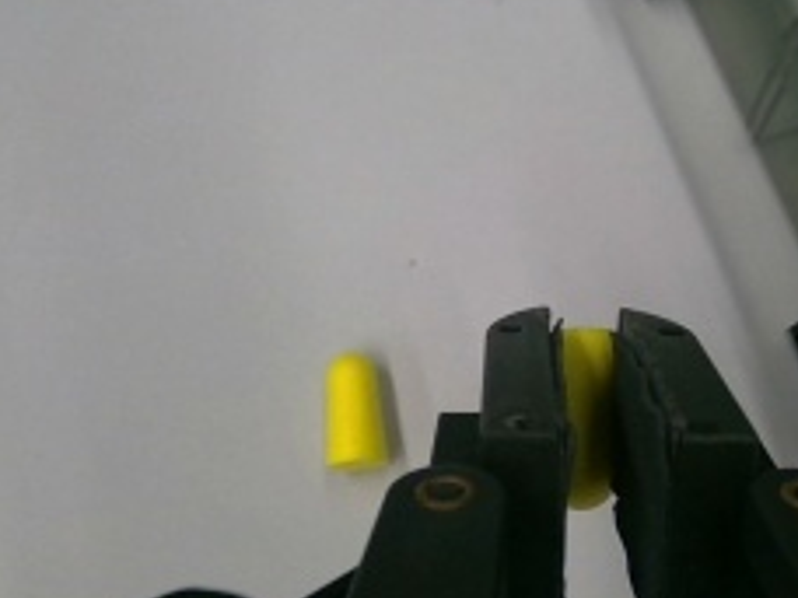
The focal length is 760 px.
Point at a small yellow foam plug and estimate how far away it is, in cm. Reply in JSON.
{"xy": [589, 403], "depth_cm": 9.1}
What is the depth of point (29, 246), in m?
0.183
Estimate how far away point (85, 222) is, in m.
0.184
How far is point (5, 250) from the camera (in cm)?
18.3
